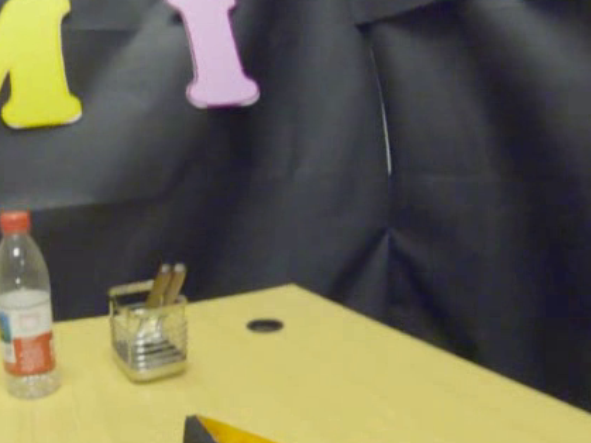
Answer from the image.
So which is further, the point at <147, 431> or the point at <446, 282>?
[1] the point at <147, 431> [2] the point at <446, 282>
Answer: 2
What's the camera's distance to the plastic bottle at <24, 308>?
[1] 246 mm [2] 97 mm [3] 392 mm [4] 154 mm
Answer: 3
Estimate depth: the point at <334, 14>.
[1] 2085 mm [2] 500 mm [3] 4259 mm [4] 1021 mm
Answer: 4
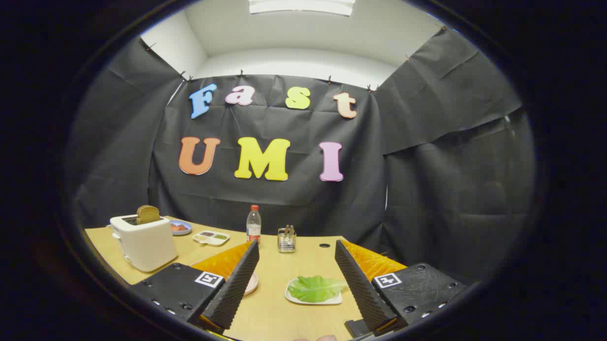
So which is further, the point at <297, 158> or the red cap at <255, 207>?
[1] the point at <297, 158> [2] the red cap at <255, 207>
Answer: 1
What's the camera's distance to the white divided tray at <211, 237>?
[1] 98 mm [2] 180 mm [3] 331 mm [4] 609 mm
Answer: 4
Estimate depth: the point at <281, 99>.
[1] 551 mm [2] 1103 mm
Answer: 2
